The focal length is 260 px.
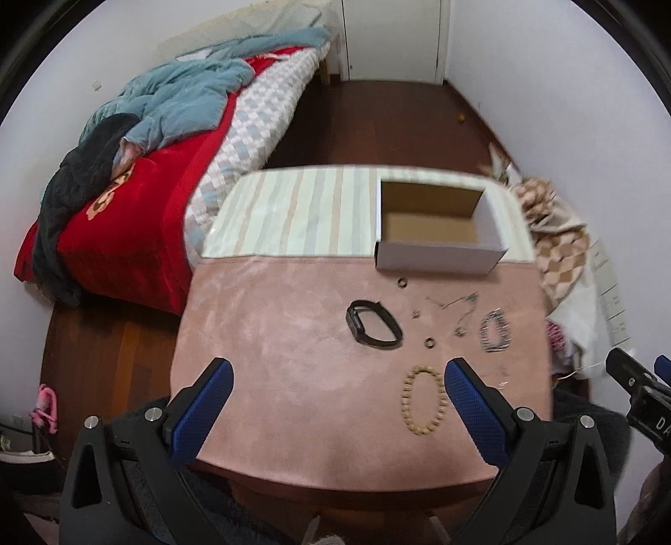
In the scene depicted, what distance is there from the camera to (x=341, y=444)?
0.269m

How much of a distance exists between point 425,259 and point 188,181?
48.8cm

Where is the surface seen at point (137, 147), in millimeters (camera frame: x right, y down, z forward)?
(-634, -434, 540)

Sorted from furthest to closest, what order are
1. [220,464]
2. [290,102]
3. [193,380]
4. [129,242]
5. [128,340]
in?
[128,340], [290,102], [129,242], [193,380], [220,464]

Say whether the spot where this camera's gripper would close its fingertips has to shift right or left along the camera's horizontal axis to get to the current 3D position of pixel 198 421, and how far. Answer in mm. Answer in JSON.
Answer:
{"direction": "left", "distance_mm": 49}

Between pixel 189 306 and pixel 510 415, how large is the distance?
430 millimetres

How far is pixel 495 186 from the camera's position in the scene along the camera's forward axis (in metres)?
0.426

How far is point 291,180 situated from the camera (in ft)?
1.582

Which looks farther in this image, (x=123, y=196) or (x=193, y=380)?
(x=123, y=196)

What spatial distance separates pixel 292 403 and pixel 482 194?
1.378 feet

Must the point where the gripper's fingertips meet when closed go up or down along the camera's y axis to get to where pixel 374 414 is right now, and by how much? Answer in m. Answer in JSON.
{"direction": "down", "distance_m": 0.124}

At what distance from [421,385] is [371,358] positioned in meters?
0.075

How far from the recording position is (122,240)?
1.421ft

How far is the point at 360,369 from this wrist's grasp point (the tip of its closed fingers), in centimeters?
19.7

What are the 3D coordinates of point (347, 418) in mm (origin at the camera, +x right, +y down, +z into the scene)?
(13, 163, 283)

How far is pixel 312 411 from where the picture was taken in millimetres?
291

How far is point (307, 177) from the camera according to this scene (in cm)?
48.1

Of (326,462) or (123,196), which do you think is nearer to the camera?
(326,462)

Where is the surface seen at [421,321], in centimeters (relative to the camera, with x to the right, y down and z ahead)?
(11.3, 5.0, 33.2)

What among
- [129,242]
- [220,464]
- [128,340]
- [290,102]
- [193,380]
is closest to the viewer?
[220,464]

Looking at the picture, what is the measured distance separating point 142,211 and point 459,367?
1.986 ft

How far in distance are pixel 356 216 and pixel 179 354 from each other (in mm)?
368

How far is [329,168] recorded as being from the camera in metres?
0.488

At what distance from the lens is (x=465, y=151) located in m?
1.183

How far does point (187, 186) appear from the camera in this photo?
44.4 cm

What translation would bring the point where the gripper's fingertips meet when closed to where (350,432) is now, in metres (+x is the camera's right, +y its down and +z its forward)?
(0.016, 0.144, 0.144)

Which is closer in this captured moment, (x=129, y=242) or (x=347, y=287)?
(x=347, y=287)
